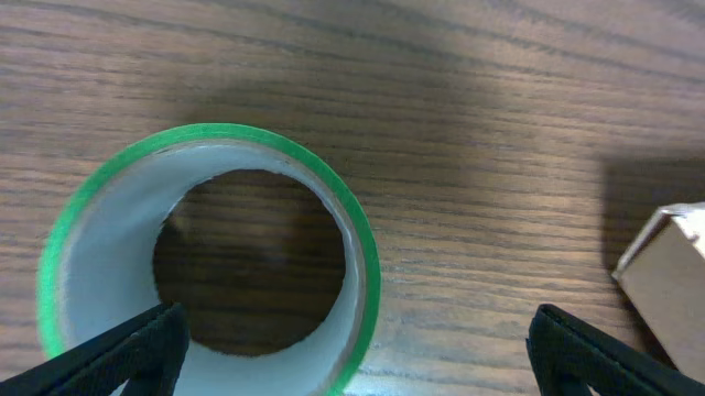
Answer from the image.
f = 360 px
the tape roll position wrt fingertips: 73 millimetres left / 4 millimetres up / 9 millimetres forward
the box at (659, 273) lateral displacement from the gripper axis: 119 millimetres right
